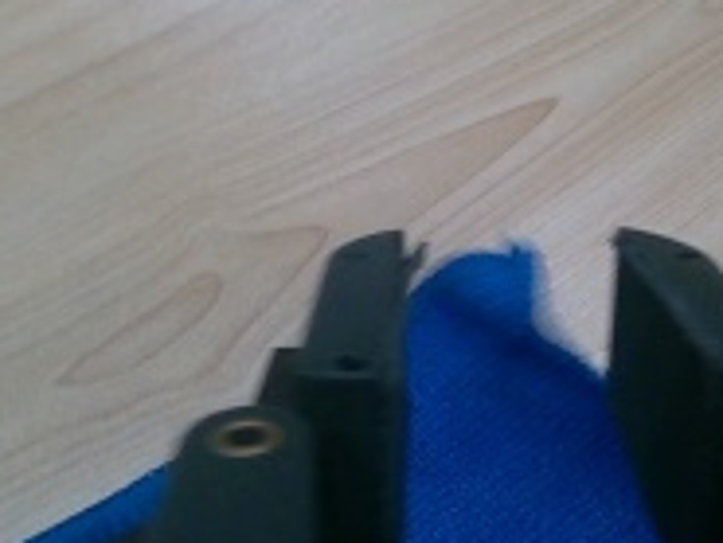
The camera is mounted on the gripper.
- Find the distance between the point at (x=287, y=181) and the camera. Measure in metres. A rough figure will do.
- approximately 0.19 m
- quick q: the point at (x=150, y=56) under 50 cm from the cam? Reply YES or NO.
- YES
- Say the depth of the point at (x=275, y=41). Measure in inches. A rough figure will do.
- approximately 8 in
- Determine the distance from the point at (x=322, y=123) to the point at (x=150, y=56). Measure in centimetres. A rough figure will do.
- approximately 4 cm
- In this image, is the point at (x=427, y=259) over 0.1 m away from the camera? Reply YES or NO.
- YES
